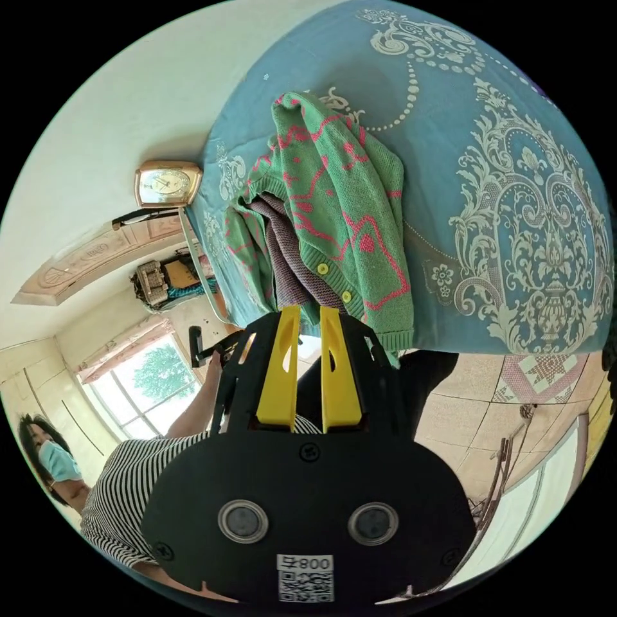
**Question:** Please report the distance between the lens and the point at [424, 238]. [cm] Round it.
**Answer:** 24 cm

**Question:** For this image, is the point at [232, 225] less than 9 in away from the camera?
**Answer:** No

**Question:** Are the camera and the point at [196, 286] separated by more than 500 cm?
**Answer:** No

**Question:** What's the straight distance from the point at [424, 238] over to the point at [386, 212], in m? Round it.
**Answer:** 0.07 m

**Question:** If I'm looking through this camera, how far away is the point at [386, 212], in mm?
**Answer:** 239 mm

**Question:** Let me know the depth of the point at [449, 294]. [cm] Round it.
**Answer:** 25 cm

